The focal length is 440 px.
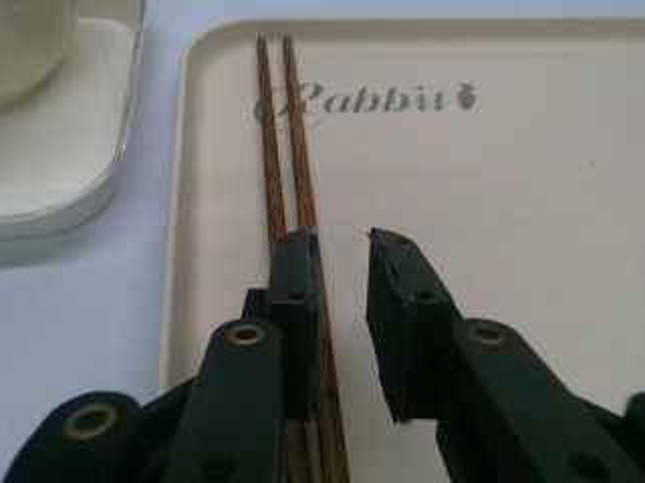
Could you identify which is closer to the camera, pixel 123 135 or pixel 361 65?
pixel 123 135

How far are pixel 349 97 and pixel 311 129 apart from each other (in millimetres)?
28

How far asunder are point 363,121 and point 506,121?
6.3 cm

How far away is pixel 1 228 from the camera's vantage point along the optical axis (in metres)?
0.12

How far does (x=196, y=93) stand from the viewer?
18.0 cm

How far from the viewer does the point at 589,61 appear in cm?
22.8

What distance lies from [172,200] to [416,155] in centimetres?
9.6

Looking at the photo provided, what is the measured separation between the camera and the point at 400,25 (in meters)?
0.22

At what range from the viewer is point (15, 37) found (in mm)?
137

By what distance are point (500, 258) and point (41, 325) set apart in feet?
0.48

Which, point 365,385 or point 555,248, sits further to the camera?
point 555,248

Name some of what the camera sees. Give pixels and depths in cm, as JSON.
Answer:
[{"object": "chopsticks", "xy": [299, 151], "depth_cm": 16.6}]

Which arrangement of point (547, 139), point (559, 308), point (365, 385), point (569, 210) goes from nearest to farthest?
point (365, 385) → point (559, 308) → point (569, 210) → point (547, 139)

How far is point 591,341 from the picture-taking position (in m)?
0.14

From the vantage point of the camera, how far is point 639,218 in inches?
6.62

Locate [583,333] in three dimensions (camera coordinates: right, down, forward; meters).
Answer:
(0.079, 0.028, 0.138)

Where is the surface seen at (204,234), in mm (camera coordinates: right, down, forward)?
(-39, -2, 143)

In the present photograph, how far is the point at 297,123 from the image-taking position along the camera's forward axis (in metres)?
0.17
